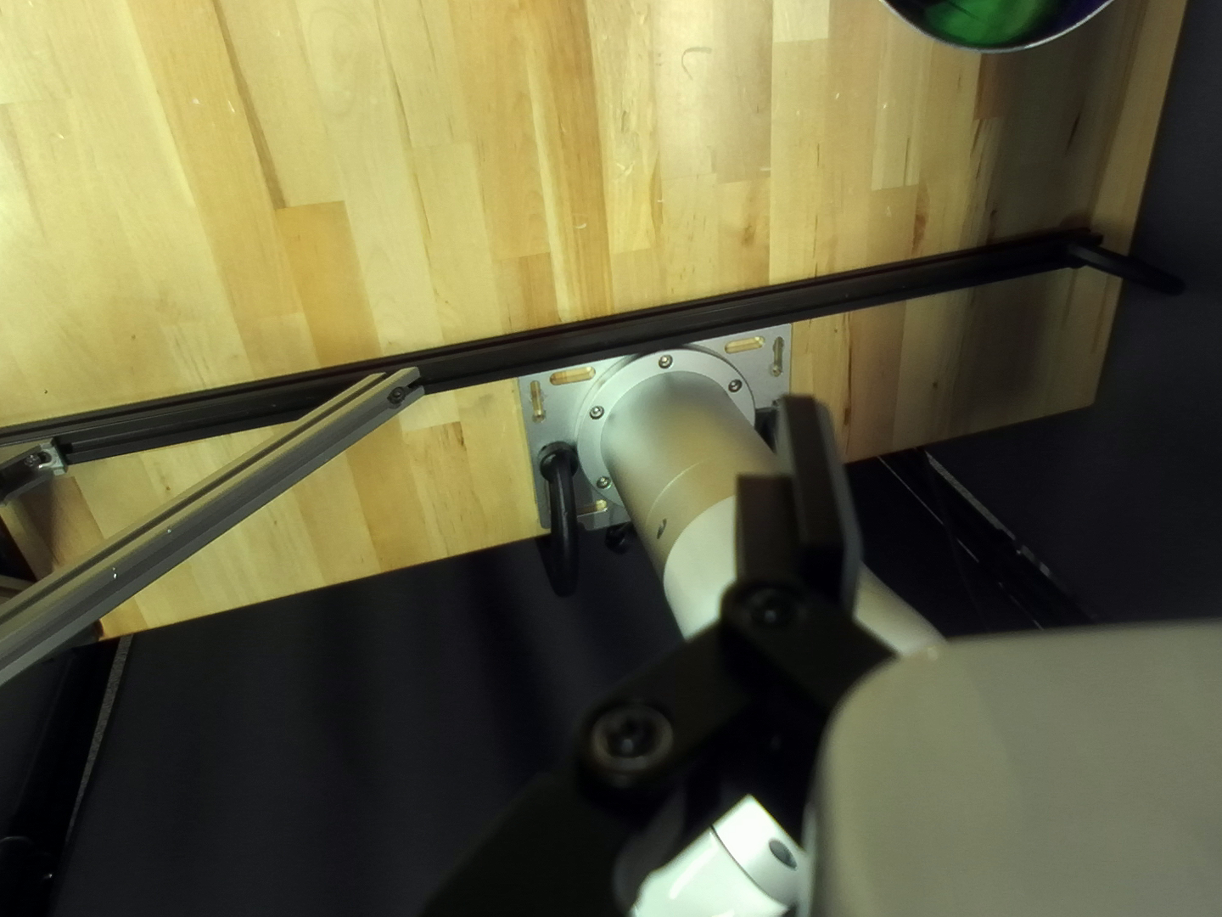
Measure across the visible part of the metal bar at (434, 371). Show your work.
Actual size: about 64.7 cm
Edges: (55, 442), (1073, 254)
Size in the image = sqrt((1073 - 55)^2 + (442 - 254)^2) = 1035 px
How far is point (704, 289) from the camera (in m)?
0.580
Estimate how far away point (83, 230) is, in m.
0.446
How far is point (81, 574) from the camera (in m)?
0.376
